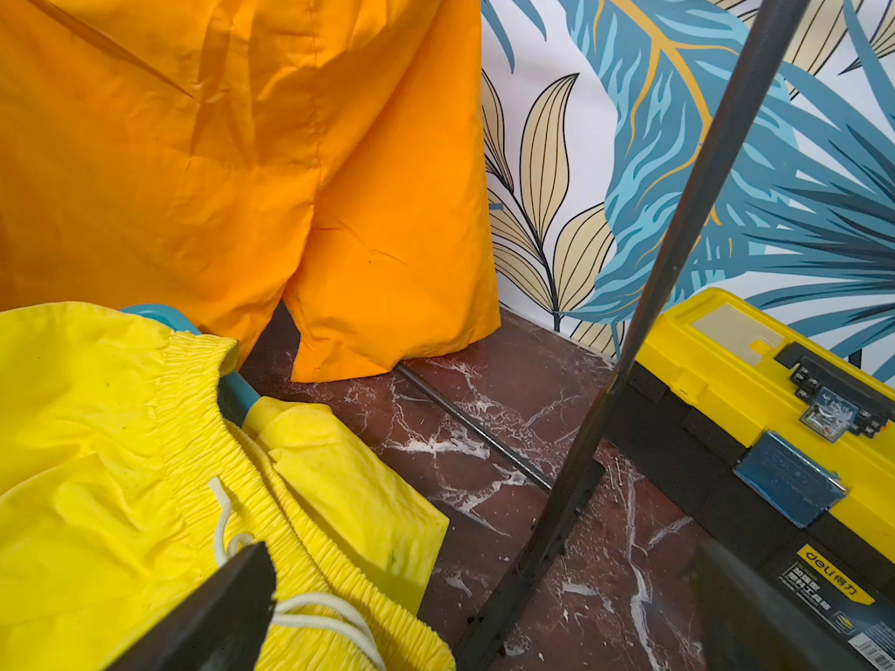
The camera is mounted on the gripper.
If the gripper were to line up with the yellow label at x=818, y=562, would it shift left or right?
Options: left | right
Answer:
right
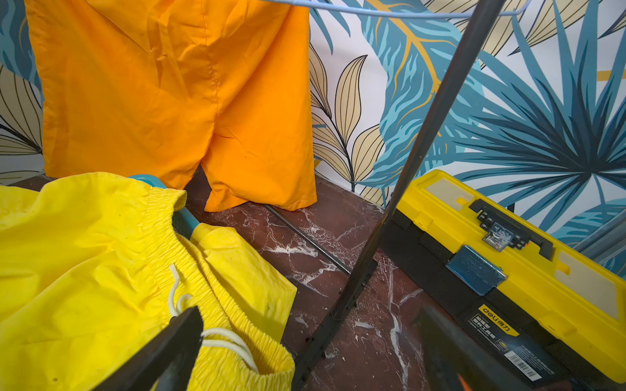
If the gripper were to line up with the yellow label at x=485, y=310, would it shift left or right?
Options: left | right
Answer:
right
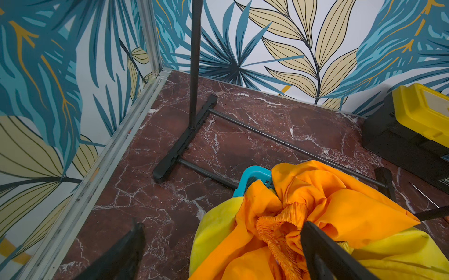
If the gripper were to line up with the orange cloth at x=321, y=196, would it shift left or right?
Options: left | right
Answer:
right
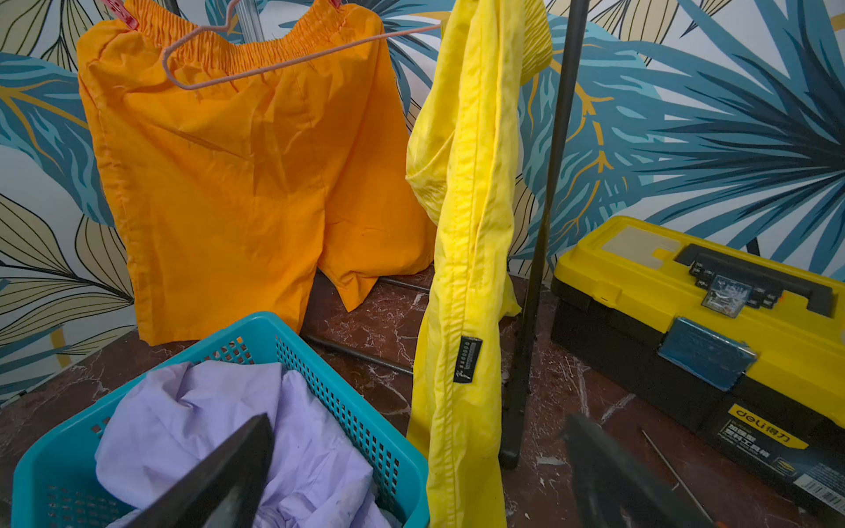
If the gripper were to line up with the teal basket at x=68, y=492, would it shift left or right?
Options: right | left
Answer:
left
